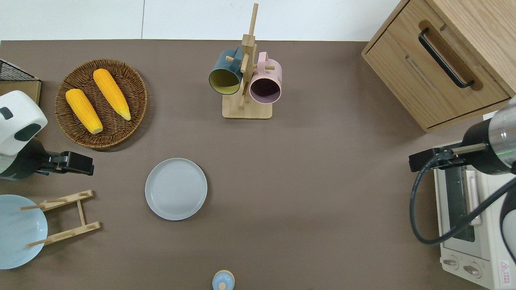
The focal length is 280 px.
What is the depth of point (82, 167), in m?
0.487
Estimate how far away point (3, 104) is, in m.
0.380
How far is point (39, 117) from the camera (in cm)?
38.5
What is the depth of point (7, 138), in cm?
36.5
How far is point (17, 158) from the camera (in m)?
0.401
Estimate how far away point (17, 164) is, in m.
0.404
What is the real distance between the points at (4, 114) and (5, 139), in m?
0.038
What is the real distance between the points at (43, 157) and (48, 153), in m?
0.014
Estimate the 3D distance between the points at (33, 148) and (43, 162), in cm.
3.1
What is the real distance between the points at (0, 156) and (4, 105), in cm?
6.9
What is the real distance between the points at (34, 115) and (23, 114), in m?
0.013
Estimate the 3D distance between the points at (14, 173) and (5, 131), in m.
0.081
